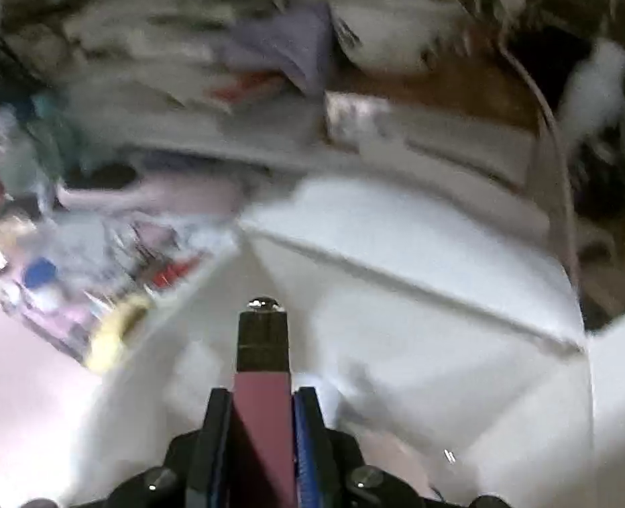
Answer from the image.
Taking depth into account, what's the distance between pixel (561, 216) and pixel (487, 313), in centimeters?
Answer: About 15.8 centimeters.
Determine whether pixel (36, 484) or pixel (290, 26) is closer to the camera.
Answer: Pixel (36, 484).
Camera distance of pixel (487, 313), in centimeters?
Answer: About 14.5 centimeters.
